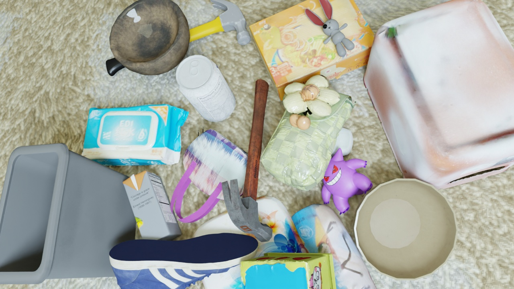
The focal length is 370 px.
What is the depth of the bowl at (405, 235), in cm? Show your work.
Edge pixels: (354, 228), (456, 228)
Physical size parallel to the image plane ≈ 15.9 cm
Size in pixels = 456 - 354 = 102 px
Distance from the camera = focal length × physical size / size in pixels = 370 × 15.9 / 102 = 57.7 cm
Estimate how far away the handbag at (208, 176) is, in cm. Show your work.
Edge pixels: (213, 129), (187, 223)
Physical size parallel to the image plane ≈ 17.7 cm
Size in pixels = √((213 - 187)² + (223 - 129)²) = 98 px
Distance from the camera = focal length × physical size / size in pixels = 370 × 17.7 / 98 = 66.8 cm
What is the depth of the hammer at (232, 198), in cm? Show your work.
Edge pixels: (257, 79), (260, 241)
Physical size parallel to the image plane ≈ 28.1 cm
Size in pixels = √((260 - 257)² + (241 - 79)²) = 162 px
Distance from the camera = focal length × physical size / size in pixels = 370 × 28.1 / 162 = 64.2 cm
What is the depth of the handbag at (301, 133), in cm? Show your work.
Edge pixels: (325, 77), (286, 184)
Physical size parallel to the image plane ≈ 18.4 cm
Size in pixels = √((325 - 286)² + (184 - 77)²) = 114 px
Distance from the camera = focal length × physical size / size in pixels = 370 × 18.4 / 114 = 59.7 cm
